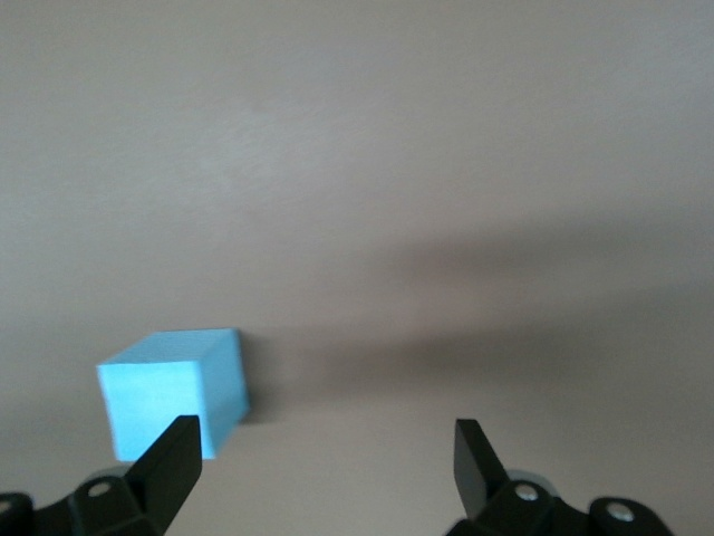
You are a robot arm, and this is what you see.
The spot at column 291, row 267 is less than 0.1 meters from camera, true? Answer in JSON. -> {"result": false}
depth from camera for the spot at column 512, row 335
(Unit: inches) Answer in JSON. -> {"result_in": 11.0}
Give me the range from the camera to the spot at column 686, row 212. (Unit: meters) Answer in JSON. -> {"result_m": 0.257}
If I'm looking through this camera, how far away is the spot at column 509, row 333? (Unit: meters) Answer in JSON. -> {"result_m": 0.279}
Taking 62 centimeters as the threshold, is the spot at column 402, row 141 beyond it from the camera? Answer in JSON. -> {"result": false}
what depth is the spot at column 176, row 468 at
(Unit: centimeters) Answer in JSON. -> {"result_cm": 13.0}
